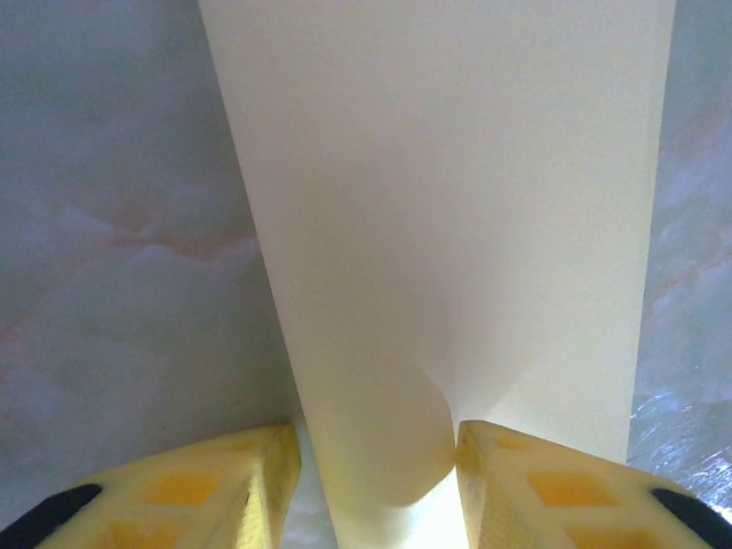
Prompt: How far away from the viewer does the sheet at (458,229) sit?
Response: ~9.0 centimetres.

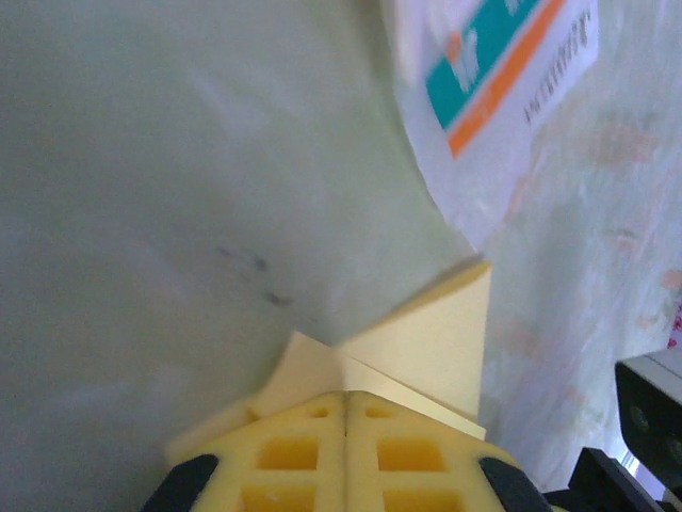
Prompt: How far away from the viewer does the small printed packet at (501,96) sit?
Response: ~10.2 centimetres.

